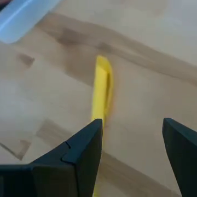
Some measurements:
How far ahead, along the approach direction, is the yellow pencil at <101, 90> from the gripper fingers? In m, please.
0.050 m.
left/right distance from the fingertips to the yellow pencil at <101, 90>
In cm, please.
2.6 cm to the left.
